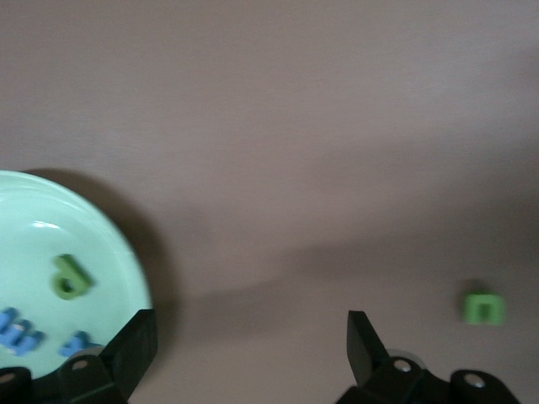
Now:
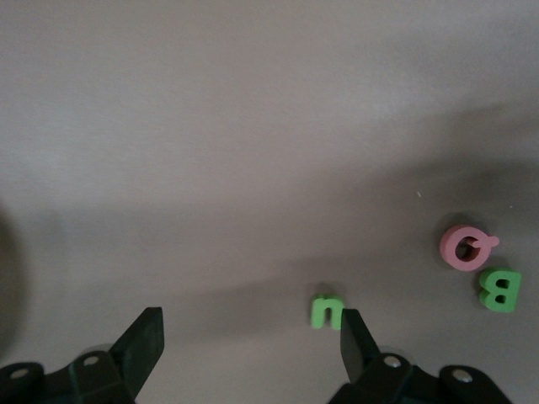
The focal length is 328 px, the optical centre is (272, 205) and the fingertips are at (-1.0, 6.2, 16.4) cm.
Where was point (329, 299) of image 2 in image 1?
[483, 294]
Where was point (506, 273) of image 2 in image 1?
out of view
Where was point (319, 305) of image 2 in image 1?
[474, 301]
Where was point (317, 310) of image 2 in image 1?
[472, 305]
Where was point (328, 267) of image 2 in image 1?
[481, 262]
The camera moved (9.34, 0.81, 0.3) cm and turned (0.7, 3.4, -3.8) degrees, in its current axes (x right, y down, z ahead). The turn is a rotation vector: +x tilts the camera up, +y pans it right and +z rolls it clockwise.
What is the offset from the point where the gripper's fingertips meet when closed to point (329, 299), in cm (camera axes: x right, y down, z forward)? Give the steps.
In image 1: (483, 294)
Lens distortion: small
With the camera's turn undone = (483, 294) rotated by (-0.7, -3.4, 3.8) degrees = (451, 308)
Disparity in x = 451 - 329 = 122 px
Pixels from centre = 451 - 272 = 179 px
Depth = (focal length · move right - pixels from centre · move ahead) / disparity = (328 · 9.34 - 179 · 0.3) / 122 = (3063.52 - 53.7) / 122 = 3009.82 / 122 = 24.7 cm
Right of the camera = (x - centre x) · depth / focal length = (329 - 272) · 24.7 / 328 = 4.3 cm
Down from the camera = (y - centre y) · depth / focal length = (299 - 205) · 24.7 / 328 = 7.1 cm
From the fingertips = (right, down, depth) - fingertips = (4.3, 7.1, 24.7) - (-1.0, 6.2, 16.4) = (5.3, 0.9, 8.3) cm
Is that point where the fingertips would close? no
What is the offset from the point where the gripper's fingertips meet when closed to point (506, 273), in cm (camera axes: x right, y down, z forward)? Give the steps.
In image 1: out of view, so can't triangulate
Depth by eye ≈ 23.3 cm
Right of the camera ≈ 16.9 cm
Down from the camera ≈ 4.9 cm
From the fingertips = (right, down, depth) - fingertips = (16.9, 4.9, 23.3) - (-1.0, 6.2, 16.4) = (17.9, -1.3, 6.9) cm
Is that point where the fingertips would close? no
